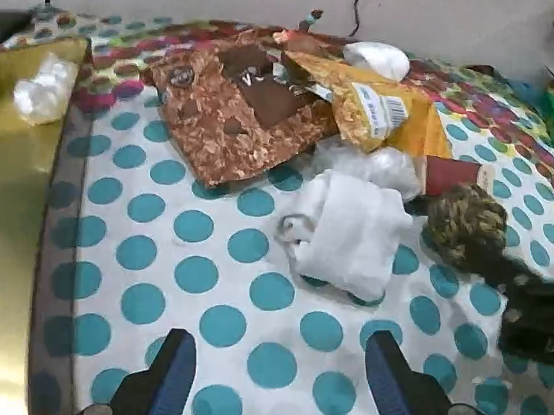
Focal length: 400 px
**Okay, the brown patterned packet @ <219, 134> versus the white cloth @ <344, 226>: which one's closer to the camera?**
the white cloth

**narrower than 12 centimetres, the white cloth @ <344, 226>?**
yes

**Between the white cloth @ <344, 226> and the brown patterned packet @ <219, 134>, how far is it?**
0.112 metres

